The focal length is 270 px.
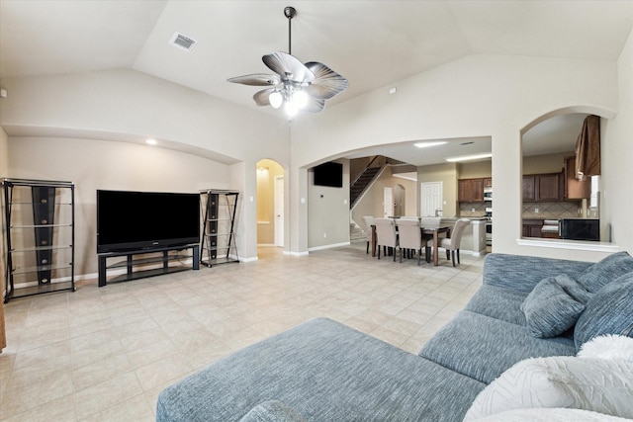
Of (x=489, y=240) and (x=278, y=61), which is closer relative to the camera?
(x=278, y=61)

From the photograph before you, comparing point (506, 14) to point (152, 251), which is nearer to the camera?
point (506, 14)

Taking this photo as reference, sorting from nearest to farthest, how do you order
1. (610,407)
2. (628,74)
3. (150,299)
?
(610,407) < (628,74) < (150,299)

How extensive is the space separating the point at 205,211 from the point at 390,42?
15.2 feet

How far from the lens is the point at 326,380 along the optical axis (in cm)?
108

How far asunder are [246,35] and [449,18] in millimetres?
2575

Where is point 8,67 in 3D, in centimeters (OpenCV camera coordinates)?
(-373, -174, 324)

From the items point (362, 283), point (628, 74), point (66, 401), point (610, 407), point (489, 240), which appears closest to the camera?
point (610, 407)

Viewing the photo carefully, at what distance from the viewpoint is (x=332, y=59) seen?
415 centimetres

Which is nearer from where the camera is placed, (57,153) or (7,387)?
(7,387)

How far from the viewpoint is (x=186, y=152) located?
5582 millimetres

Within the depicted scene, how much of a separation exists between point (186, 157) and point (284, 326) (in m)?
4.41

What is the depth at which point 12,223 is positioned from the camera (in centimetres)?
394

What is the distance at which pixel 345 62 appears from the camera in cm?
425

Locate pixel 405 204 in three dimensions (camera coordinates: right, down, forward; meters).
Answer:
(4.48, -0.35, 13.55)

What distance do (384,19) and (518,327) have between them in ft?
11.4

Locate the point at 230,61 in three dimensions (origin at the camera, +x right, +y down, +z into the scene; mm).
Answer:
(-1340, -2339, 4195)

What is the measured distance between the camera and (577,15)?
252cm

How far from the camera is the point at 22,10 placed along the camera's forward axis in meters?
2.48

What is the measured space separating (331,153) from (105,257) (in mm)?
4478

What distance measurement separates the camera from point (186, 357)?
2.20 metres

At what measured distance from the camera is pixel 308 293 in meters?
3.82

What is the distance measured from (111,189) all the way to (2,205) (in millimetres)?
1345
